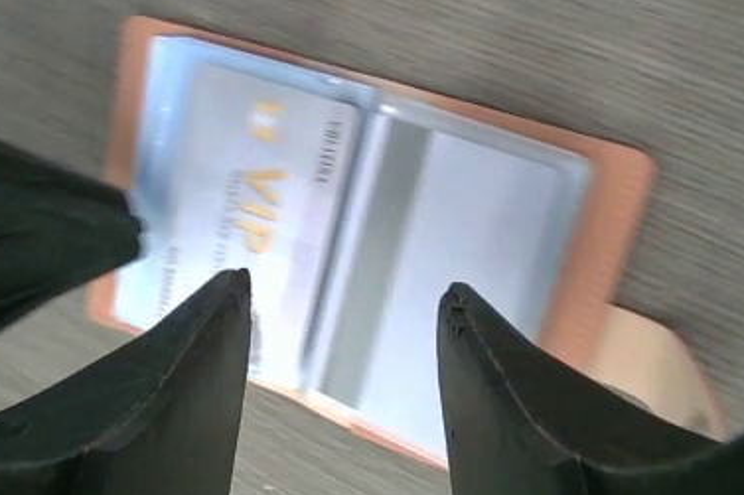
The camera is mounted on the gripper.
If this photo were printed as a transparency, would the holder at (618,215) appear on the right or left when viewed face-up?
Right
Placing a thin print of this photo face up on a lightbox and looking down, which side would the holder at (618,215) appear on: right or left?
Right
